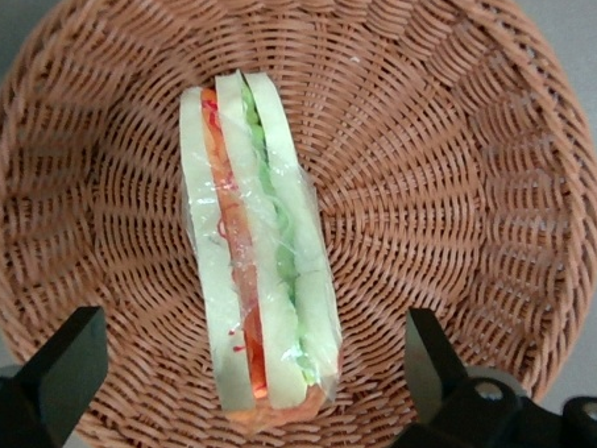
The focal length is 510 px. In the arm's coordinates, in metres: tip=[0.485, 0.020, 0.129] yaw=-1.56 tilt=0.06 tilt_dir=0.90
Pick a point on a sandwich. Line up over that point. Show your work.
Sandwich: pixel (257, 249)
Spot straight below the gripper: (266, 287)
Offset right in the picture ≈ -0.004 m
Offset up in the picture ≈ 0.010 m
Picture right, in the arm's axes = (cos(yaw), sin(yaw)) = (cos(-1.56), sin(-1.56)) = (0.011, -1.000)
Picture up, in the arm's axes = (-sin(yaw), cos(yaw)) = (1.000, 0.011)
Move = offset right × picture right + offset up × picture up = -0.004 × (0.011, -1.000) + 0.010 × (1.000, 0.011) = (0.010, 0.004) m
Target = tip + move = (0.485, 0.020) + (0.010, 0.004) = (0.495, 0.024) m
Length of the move = √(0.010² + 0.004²) = 0.011 m
Lined up before moving (within 0.02 m)? 0.011 < 0.02, so yes
